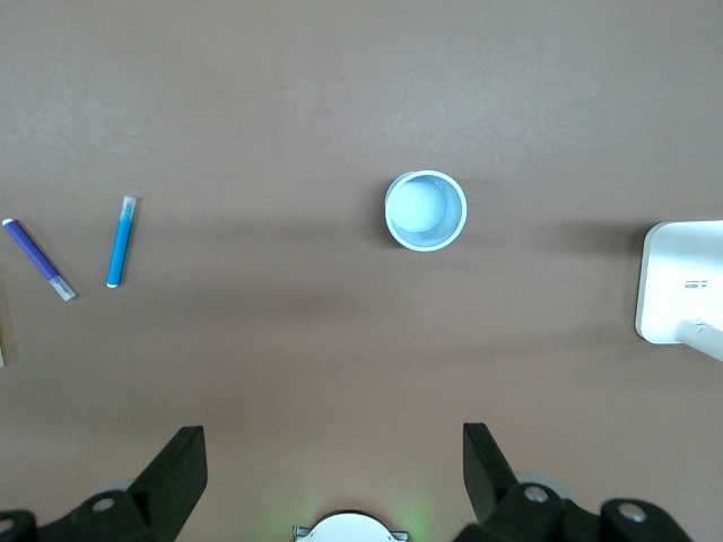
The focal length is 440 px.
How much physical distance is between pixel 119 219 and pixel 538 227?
0.567 metres

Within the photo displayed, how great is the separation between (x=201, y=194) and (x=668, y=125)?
0.606 metres

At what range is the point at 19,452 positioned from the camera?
690 millimetres

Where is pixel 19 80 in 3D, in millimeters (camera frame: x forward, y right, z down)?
(555, -441, -246)

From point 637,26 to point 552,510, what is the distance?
0.617 meters

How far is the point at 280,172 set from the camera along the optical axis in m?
0.573

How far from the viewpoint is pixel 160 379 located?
652mm

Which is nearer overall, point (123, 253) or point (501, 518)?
point (501, 518)

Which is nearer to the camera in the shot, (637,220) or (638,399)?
(637,220)

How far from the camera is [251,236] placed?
59.5 centimetres

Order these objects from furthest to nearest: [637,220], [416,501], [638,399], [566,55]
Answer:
1. [416,501]
2. [638,399]
3. [637,220]
4. [566,55]

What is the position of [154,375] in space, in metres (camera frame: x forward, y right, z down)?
(0.650, -0.314, 0.154)

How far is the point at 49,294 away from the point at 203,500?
398mm

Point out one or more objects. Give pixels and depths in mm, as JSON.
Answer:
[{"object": "blue marker", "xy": [119, 242], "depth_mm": 593}, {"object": "pale blue cup", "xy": [427, 211], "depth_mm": 573}]

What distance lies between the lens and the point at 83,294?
0.623 metres

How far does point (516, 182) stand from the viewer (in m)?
0.567

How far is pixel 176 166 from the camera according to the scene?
0.575m

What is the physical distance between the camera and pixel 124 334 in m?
0.636
